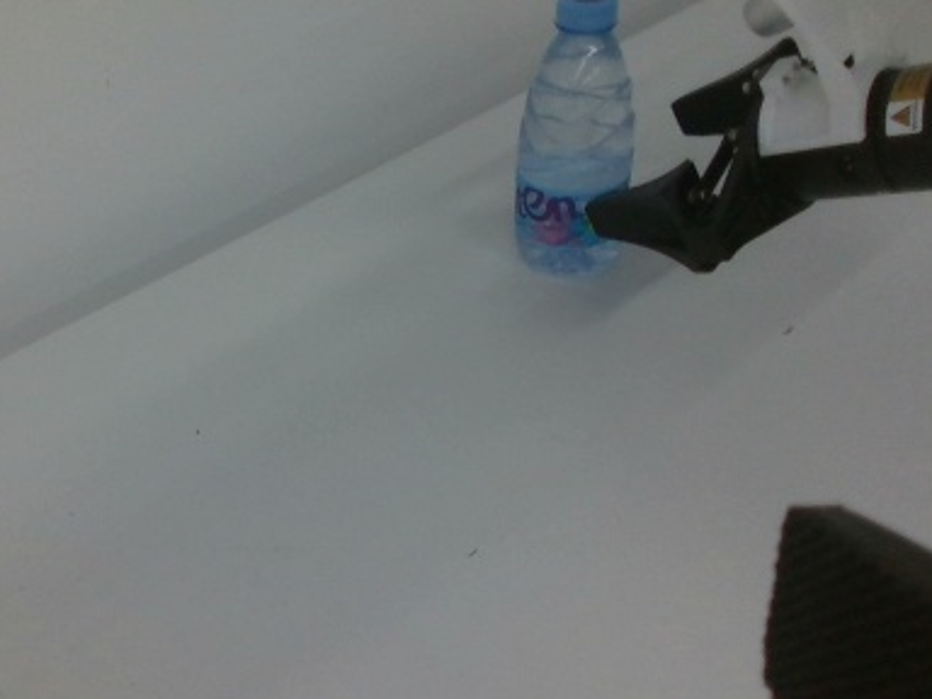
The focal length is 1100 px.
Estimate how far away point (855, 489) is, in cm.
51.8
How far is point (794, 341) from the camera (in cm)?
59.7
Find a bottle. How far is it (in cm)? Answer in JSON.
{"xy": [576, 122], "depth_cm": 60.7}
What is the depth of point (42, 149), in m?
0.66
